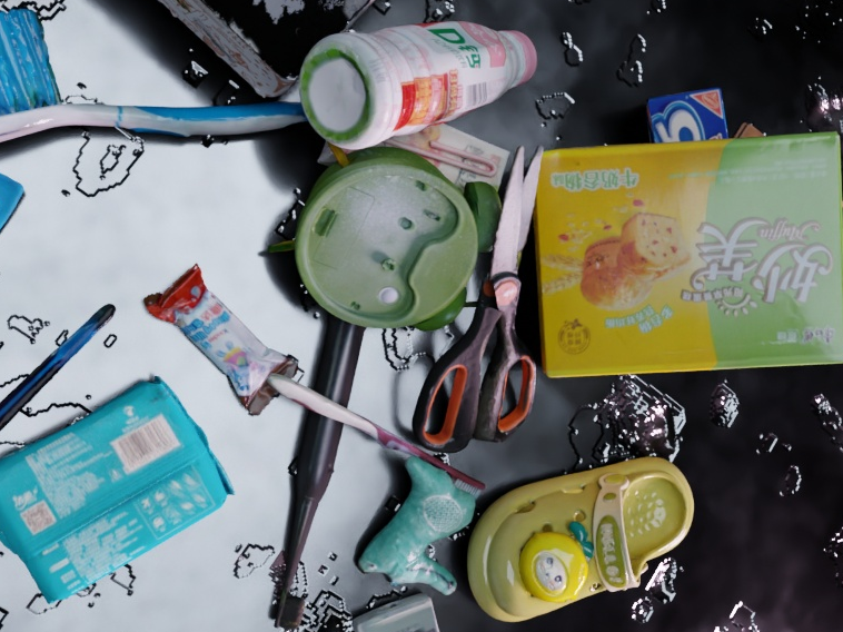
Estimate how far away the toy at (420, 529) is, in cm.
70.5
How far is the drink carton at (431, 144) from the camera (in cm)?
70.7
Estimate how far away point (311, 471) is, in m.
0.67
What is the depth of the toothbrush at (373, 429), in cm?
68.9
